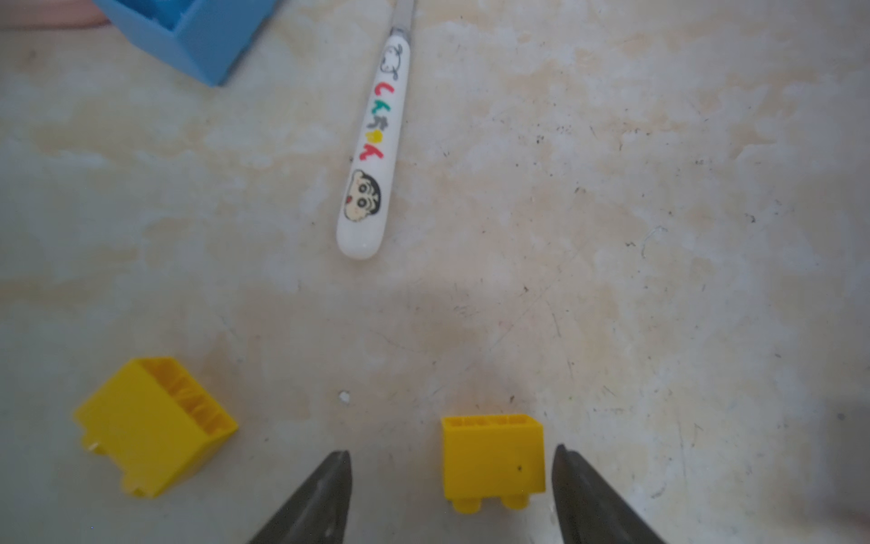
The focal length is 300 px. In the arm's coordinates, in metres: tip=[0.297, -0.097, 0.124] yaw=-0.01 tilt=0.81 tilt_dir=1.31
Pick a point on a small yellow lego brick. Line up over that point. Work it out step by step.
Small yellow lego brick: at (152, 420)
Where the gripper would land: (428, 447)
Offset right in the image ≈ -0.095 m
Offset up in the image ≈ 0.011 m
Image right, in the arm's axes = (cos(yaw), sin(yaw)) = (cos(-0.01), sin(-0.01)) = (1.000, -0.010)
Image up, in the arm's axes = (-sin(yaw), cos(yaw)) = (0.010, 1.000)
Move = offset right × image right + offset up × image up = -0.095 × (1.000, -0.010) + 0.011 × (0.010, 1.000) = (-0.095, 0.012) m
Goal = tip + move = (0.297, -0.097) + (-0.095, 0.012) = (0.202, -0.085) m
Distance to move = √((-0.095)² + 0.012²) = 0.096 m
Lined up already (within 0.02 m)? 0.096 ≥ 0.02, so no
